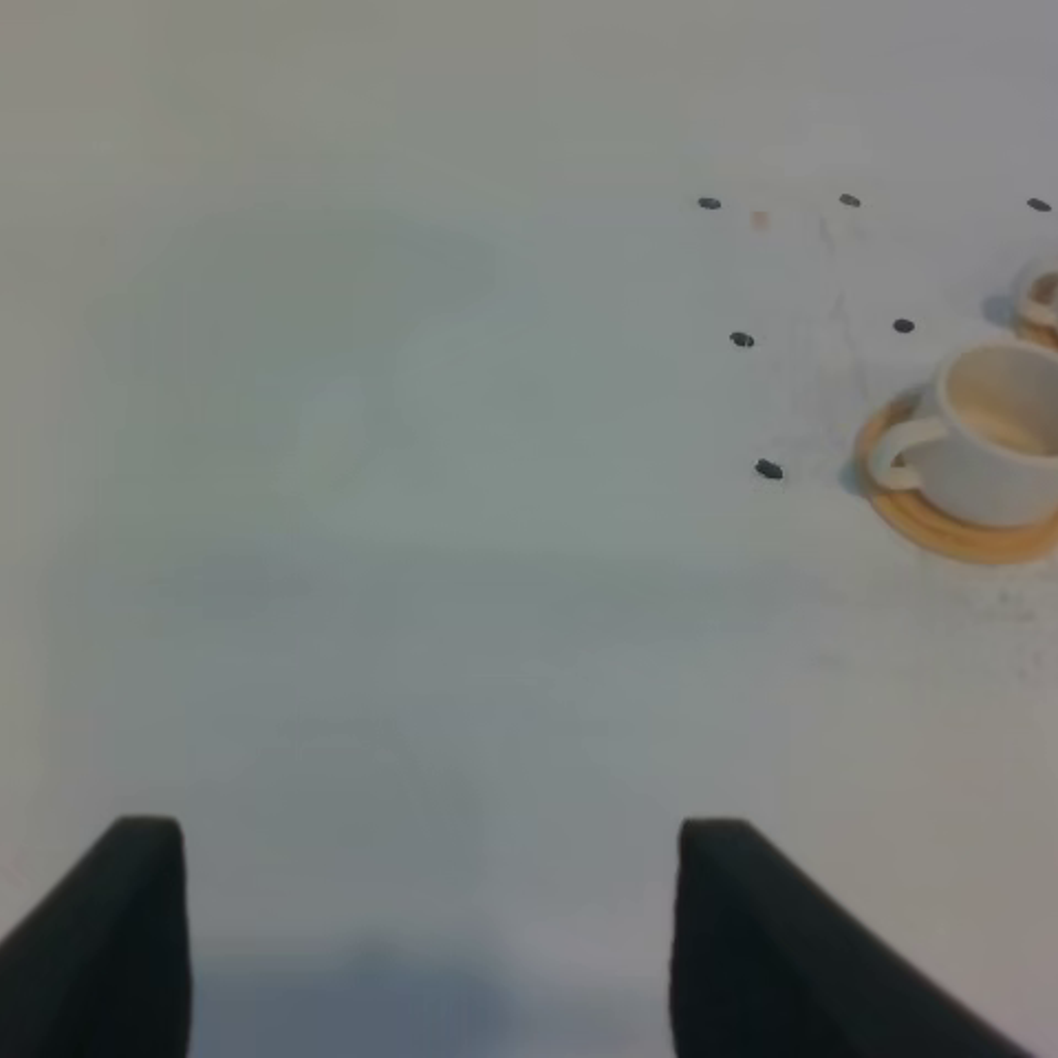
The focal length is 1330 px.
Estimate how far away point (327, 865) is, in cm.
33.5
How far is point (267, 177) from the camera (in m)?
0.506
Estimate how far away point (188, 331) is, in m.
0.451
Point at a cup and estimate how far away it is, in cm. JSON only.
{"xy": [997, 446], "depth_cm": 37.9}
